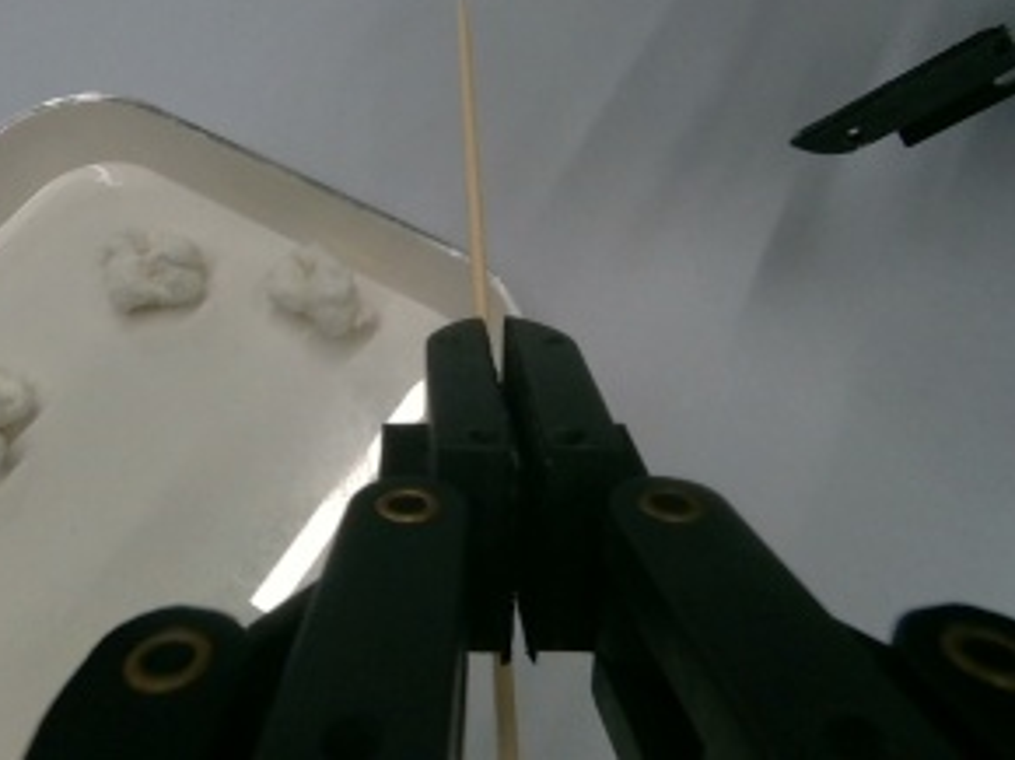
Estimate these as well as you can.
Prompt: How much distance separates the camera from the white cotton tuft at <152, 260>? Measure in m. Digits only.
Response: 0.180

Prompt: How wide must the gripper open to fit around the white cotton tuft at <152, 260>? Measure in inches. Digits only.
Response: 0.9

